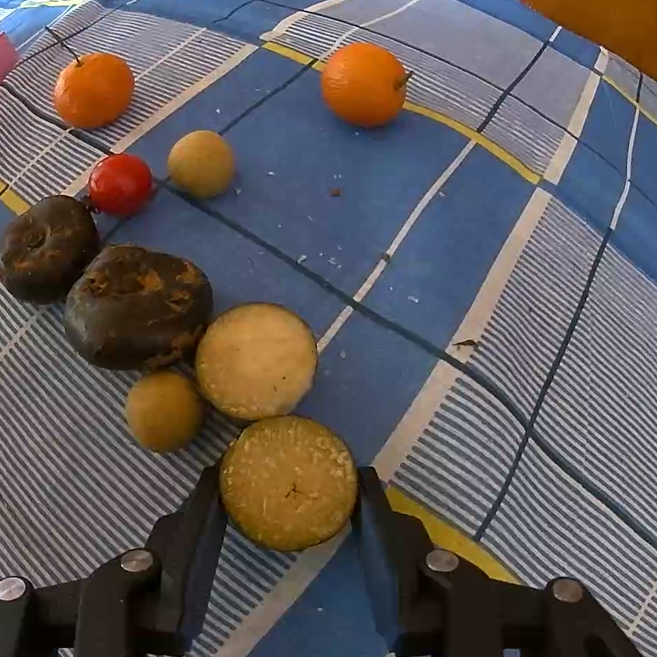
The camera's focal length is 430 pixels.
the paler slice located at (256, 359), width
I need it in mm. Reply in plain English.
The paler slice located at (256, 359) has a width of 33 millimeters.
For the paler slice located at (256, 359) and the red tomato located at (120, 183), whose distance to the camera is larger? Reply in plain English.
Checking the paler slice located at (256, 359) against the red tomato located at (120, 183), the farther from the camera turns out to be the red tomato.
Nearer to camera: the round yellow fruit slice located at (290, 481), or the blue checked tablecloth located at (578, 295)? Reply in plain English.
Of the round yellow fruit slice located at (290, 481) and the blue checked tablecloth located at (578, 295), nearest the camera position is the round yellow fruit slice.
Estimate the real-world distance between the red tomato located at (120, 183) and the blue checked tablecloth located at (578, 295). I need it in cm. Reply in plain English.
Measured in 3D, the distance from the red tomato located at (120, 183) to the blue checked tablecloth located at (578, 295) is 18.6 centimeters.
